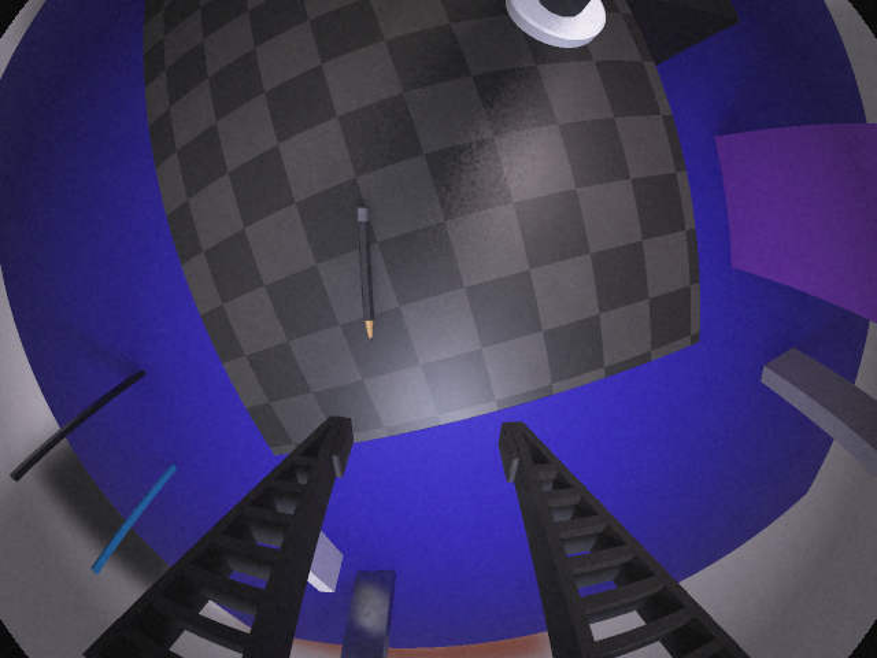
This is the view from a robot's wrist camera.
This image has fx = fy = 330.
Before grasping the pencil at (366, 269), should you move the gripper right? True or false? False.
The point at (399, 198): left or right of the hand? left
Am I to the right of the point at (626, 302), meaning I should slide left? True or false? False.
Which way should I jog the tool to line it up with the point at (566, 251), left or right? right
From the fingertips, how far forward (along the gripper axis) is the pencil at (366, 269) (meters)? 0.177
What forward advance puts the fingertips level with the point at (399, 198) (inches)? 7.3
